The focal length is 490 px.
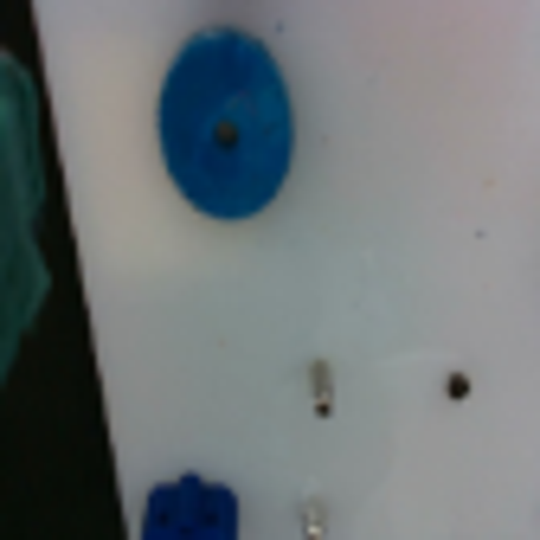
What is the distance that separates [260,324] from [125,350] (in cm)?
12.0

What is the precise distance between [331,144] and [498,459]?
30.7cm

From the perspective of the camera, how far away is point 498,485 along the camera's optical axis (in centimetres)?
40.0

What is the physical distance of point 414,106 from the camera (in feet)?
1.061

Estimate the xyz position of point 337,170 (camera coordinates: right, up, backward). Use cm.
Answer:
(4.5, 7.0, -33.7)

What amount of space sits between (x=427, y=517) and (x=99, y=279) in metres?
0.369

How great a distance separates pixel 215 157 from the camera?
0.341m

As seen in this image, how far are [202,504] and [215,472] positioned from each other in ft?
0.110

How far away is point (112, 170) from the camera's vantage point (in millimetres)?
362

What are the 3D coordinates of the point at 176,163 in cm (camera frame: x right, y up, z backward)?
(-7.0, 7.7, -34.5)

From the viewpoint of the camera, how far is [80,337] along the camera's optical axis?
0.406 m

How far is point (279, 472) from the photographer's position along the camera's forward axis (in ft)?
1.361

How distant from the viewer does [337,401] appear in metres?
0.390

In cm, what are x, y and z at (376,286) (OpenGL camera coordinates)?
(7.8, -1.2, -36.2)

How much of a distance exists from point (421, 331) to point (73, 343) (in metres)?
0.295

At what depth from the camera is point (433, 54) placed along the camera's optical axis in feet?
1.022

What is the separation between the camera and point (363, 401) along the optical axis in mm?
388

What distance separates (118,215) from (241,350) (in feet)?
0.474
